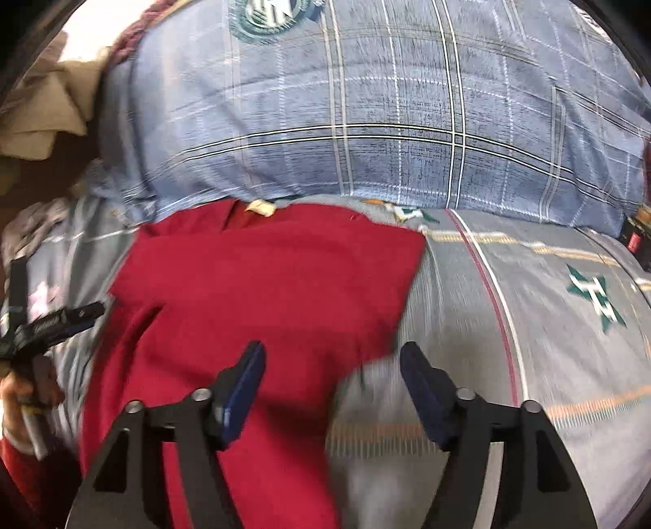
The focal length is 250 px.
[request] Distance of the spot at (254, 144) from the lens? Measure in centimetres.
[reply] 31.5
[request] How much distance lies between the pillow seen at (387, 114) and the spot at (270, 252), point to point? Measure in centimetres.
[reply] 21.9
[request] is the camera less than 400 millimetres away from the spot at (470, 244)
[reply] Yes
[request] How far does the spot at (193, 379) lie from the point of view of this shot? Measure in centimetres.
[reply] 17.2
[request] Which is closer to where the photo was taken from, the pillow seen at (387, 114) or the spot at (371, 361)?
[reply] spot at (371, 361)
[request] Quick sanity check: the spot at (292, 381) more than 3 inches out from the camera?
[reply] Yes
